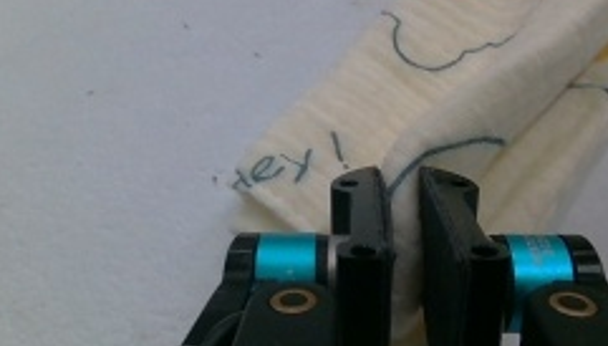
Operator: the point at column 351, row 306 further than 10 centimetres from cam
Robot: no
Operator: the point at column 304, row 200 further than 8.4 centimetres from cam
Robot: yes
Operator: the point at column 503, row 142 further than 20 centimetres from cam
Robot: no
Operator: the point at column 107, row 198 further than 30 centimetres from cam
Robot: no
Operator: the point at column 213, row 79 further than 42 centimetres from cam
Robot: no
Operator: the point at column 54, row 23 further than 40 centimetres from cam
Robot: no
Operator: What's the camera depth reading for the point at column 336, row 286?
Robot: 7.8 centimetres
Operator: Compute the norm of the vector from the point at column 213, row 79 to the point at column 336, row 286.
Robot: 11.3 centimetres
